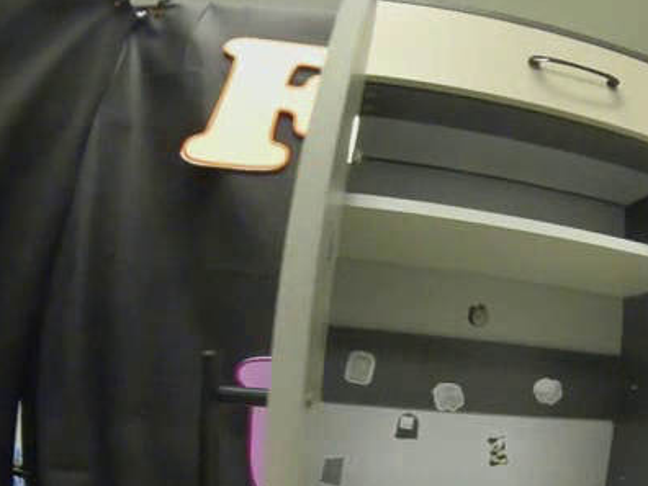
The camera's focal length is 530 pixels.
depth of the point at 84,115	78.4cm
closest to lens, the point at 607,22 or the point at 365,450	the point at 365,450
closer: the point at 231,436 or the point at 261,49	the point at 231,436
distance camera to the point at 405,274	74.5cm
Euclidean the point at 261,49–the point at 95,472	82.4cm
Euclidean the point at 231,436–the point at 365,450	21.3cm
